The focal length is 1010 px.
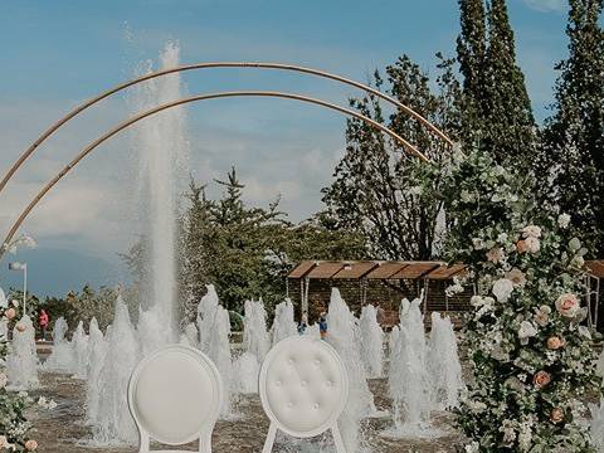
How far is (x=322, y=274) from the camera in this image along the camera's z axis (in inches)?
1318

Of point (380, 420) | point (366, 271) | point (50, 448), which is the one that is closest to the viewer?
point (50, 448)

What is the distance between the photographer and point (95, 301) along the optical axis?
3533 centimetres

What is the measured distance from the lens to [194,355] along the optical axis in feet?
18.3

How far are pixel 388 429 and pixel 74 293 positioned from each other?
2533cm

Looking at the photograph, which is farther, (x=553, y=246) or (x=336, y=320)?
(x=336, y=320)

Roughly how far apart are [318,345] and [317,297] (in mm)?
34446

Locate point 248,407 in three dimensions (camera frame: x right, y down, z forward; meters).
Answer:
(-0.77, 2.59, 14.40)

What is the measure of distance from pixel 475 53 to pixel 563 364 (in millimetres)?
34478

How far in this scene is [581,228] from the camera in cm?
3787

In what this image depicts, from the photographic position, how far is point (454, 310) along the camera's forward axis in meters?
40.3

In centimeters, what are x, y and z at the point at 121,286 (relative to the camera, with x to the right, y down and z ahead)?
(-512, 169, 2834)

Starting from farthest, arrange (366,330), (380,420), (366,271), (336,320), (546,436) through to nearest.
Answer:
(366,271)
(366,330)
(336,320)
(380,420)
(546,436)

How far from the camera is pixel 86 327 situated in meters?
32.3

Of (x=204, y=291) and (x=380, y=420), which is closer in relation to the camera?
(x=380, y=420)

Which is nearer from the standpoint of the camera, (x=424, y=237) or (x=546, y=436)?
(x=546, y=436)

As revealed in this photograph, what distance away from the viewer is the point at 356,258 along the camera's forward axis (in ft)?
141

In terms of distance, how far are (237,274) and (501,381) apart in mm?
36016

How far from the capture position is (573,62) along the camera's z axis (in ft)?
126

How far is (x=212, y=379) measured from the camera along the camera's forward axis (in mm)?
5548

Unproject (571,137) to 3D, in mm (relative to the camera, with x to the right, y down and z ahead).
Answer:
(10181, -3346, 38679)

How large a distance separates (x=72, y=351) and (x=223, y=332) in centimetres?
622

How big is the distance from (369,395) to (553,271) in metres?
9.21
